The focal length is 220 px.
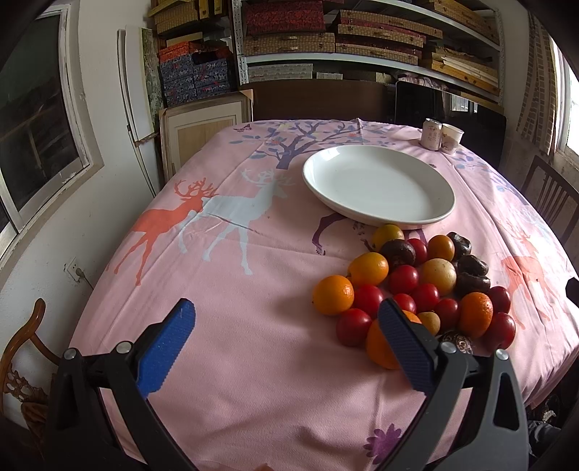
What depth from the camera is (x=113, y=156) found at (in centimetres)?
92.7

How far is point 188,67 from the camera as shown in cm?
107.2

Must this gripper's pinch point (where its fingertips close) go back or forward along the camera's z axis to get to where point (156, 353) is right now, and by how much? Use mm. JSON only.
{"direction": "back", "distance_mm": 63}

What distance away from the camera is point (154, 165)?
51.90 inches

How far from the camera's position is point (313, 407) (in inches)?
4.92

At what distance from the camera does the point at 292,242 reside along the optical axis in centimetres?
26.9

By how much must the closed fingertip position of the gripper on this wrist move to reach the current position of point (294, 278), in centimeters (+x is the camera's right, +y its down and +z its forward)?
(0.9, 0.7, 9.8)

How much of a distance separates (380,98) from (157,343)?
58.04 inches

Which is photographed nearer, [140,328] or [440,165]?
[140,328]

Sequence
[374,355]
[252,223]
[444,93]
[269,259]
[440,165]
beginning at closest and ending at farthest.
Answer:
[374,355], [269,259], [252,223], [440,165], [444,93]

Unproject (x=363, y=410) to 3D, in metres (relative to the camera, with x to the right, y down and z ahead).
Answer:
(0.056, 0.123, 0.117)

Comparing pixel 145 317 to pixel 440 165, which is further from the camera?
pixel 440 165

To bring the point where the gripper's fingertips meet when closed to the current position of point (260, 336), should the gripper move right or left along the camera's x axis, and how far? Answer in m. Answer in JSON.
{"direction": "left", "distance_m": 0.022}

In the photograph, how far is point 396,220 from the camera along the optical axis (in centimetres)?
23.6

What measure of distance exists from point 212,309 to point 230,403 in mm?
91

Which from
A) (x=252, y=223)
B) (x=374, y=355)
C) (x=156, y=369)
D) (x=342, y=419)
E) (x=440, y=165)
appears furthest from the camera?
(x=440, y=165)

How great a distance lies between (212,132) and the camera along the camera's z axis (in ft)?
4.026

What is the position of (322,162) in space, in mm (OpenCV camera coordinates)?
(66, -138, 385)

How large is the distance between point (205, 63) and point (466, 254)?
1654 millimetres

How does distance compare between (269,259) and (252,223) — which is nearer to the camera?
(269,259)

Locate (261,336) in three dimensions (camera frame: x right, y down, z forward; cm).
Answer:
(-2.2, 8.4, 17.8)

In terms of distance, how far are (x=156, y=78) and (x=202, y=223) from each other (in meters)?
1.566

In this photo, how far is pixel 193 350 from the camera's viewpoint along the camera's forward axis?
164mm

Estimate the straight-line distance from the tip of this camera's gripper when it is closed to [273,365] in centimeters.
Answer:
7.2

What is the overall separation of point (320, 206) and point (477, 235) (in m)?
0.265

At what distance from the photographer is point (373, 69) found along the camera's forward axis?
1.047 meters

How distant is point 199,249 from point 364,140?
0.526 metres
